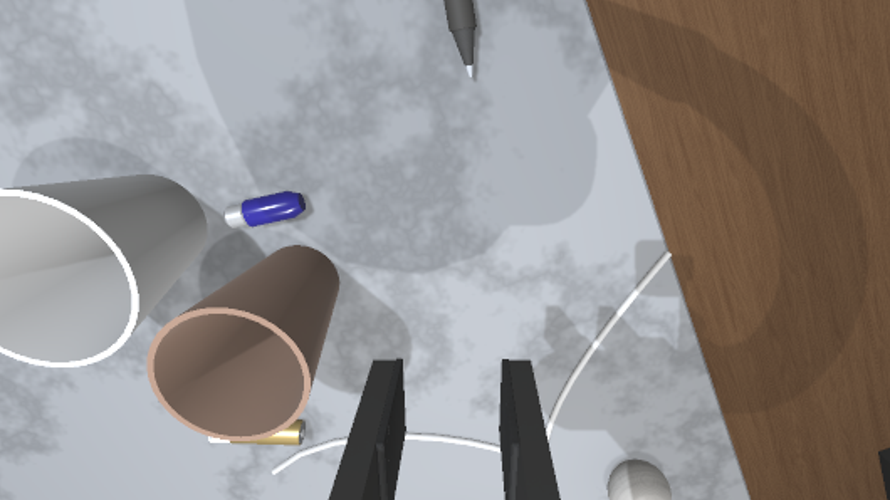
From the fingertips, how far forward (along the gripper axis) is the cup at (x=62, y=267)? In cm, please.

16.0 cm

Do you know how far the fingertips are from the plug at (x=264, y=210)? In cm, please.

22.5 cm

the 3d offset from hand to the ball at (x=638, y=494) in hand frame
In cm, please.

Right: 13.0 cm, down: 22.1 cm, forward: 17.0 cm

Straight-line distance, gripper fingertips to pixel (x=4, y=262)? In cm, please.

27.1 cm

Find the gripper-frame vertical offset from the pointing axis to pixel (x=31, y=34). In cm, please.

Up: 9.5 cm

